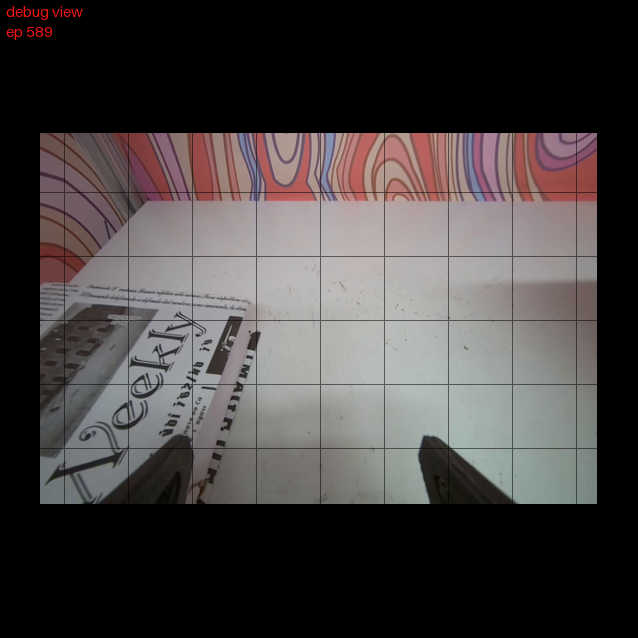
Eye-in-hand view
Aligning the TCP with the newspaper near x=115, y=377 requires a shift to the left.
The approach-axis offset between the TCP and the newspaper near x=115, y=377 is 0.042 m.
